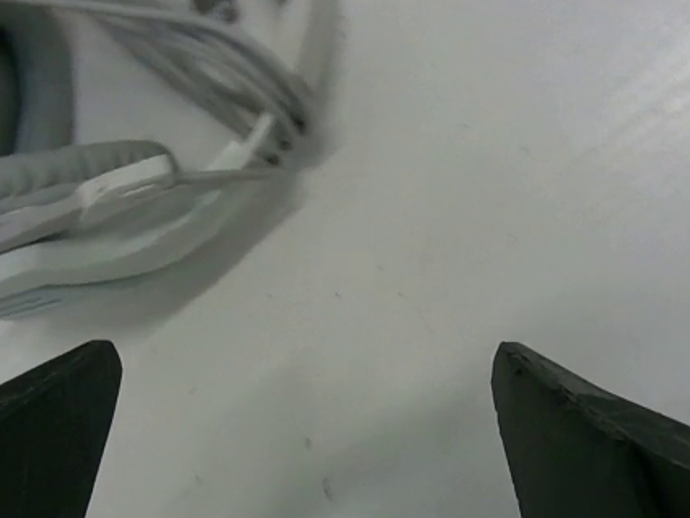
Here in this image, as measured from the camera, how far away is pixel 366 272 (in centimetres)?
24.9

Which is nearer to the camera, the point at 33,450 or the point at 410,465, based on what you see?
the point at 33,450

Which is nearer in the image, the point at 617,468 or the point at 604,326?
the point at 617,468

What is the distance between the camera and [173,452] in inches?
11.47

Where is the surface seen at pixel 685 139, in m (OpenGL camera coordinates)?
(0.107, 0.037, -0.203)

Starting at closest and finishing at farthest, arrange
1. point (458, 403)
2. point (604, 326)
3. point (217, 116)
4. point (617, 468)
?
point (617, 468) → point (604, 326) → point (458, 403) → point (217, 116)

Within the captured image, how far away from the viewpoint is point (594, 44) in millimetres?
213

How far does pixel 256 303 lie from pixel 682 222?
16.2 cm

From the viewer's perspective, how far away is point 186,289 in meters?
0.284

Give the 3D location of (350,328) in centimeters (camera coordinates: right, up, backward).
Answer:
(0.2, -2.8, -25.3)

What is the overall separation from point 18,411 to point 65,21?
25.7 centimetres

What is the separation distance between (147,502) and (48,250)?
0.155 m

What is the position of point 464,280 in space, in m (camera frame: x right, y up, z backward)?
(0.043, -0.008, -0.234)

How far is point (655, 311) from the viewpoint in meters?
0.208

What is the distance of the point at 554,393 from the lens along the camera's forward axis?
109mm

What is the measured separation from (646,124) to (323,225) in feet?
0.393

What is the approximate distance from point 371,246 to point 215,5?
117 mm

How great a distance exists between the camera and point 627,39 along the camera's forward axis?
209mm

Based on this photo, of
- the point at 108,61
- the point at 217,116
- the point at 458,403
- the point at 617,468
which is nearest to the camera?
the point at 617,468

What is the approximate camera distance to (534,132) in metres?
0.222

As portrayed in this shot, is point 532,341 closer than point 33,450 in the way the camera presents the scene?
No

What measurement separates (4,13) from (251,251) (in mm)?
141

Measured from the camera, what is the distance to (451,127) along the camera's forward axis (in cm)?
23.3
